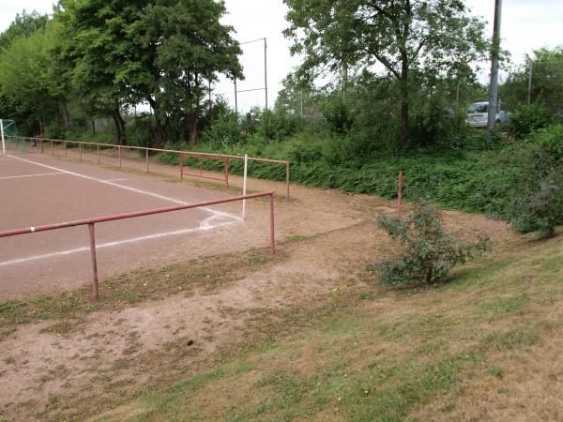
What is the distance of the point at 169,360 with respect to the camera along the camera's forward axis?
4668mm

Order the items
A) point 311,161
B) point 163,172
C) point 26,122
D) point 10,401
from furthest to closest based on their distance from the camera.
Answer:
point 26,122, point 163,172, point 311,161, point 10,401

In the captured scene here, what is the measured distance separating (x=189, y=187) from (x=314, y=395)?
1280 cm

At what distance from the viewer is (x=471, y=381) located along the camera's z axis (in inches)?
111

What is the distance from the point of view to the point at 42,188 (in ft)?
51.1

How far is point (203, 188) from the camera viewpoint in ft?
49.5

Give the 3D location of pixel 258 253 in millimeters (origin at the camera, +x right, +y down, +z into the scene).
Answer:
(-381, 708, 8055)

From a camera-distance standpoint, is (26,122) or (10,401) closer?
(10,401)

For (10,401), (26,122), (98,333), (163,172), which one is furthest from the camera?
(26,122)

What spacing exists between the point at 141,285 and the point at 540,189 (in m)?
6.13

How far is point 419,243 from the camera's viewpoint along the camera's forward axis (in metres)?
5.98

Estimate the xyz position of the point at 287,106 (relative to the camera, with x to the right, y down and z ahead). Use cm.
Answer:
(28, -486, 2258)

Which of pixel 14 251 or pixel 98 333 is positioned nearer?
pixel 98 333

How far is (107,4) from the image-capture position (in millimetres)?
23516

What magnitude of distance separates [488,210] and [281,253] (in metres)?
5.21

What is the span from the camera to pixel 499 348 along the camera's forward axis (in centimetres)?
311

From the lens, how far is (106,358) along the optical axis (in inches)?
186

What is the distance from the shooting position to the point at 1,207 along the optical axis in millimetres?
12219

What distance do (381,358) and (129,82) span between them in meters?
21.9

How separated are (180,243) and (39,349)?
4027mm

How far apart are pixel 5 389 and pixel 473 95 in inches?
576

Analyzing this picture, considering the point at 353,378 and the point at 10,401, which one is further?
the point at 10,401

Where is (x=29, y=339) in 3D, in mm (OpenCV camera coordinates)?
(-2632, 1348, 5078)
